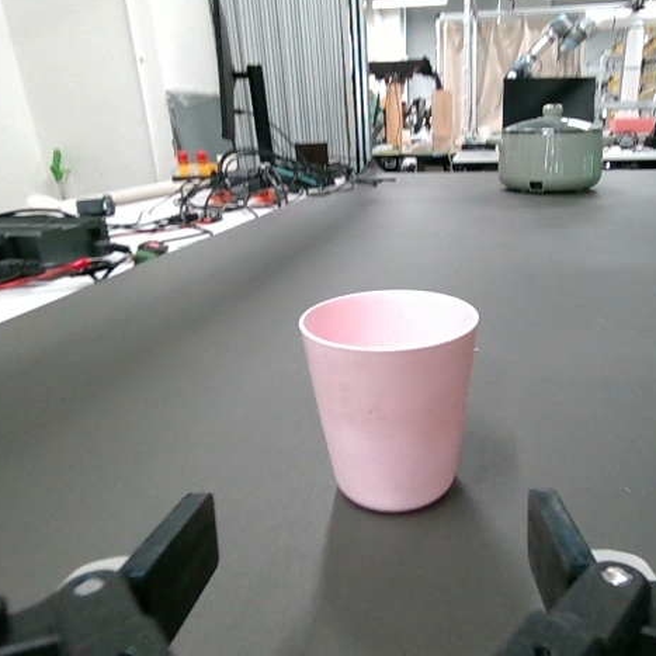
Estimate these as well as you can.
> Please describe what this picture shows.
The picture shows a pink cup standing on a dark grey surface between two black gripper fingers, with a lidded pot, tangled cables and workshop equipment in the background.
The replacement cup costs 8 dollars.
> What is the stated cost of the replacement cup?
The replacement cup costs 8 dollars.
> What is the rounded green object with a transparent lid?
It is a cooking pot.
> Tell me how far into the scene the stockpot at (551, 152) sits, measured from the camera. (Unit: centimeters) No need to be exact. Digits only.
122
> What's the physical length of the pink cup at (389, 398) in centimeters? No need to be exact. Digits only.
10
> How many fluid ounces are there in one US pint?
There are 16 US fluid ounces in one US pint.
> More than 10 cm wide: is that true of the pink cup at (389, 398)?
no
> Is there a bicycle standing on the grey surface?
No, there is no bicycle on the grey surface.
